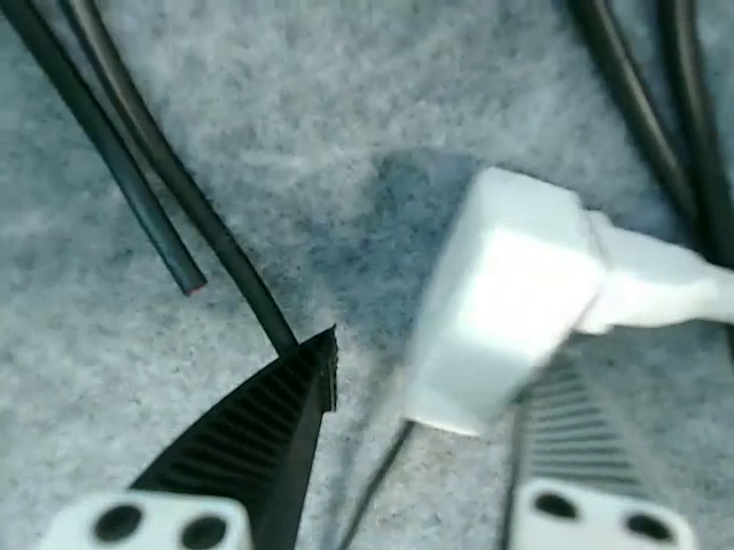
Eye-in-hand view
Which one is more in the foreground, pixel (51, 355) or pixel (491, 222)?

pixel (491, 222)

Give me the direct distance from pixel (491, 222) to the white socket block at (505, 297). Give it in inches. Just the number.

0.6

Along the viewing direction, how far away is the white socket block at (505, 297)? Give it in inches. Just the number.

4.3

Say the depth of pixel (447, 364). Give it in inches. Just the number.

4.8

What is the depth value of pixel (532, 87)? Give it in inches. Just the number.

4.9

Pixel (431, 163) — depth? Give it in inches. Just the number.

5.2

